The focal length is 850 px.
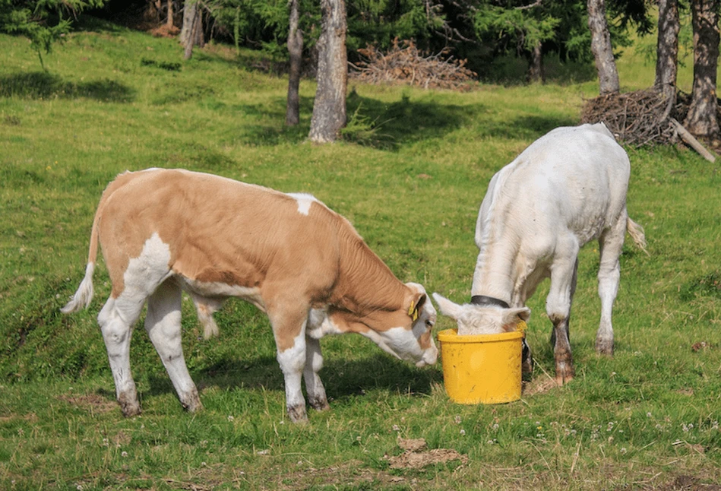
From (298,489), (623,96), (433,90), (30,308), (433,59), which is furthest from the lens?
(433,59)

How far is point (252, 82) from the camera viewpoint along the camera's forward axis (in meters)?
30.0

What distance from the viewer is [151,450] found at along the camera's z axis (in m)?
6.14

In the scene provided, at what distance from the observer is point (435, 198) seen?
16688 mm

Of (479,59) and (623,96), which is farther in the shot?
(479,59)

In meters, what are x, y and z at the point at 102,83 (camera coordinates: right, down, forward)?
(-8.01, -5.00, 26.27)

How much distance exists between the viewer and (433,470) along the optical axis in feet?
18.4

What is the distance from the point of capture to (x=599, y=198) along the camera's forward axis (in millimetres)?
8445

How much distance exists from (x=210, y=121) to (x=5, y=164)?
23.7 ft

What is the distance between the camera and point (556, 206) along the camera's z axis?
305 inches

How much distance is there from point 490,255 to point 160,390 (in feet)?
11.8

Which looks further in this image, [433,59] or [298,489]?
[433,59]

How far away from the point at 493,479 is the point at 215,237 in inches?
123

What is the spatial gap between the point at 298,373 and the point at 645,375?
3.19 metres

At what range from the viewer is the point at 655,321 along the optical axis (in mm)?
10297

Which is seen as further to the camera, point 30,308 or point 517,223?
point 30,308

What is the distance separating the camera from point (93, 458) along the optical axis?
589 cm

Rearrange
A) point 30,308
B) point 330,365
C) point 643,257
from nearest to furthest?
point 330,365 < point 30,308 < point 643,257

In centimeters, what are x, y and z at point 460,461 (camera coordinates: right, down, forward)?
(68, 147, 576)

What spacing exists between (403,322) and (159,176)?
2496 mm

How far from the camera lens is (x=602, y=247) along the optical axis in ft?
30.3

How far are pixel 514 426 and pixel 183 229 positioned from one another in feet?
10.3

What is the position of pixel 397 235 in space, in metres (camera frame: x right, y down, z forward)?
(0.61, -0.16, 13.97)
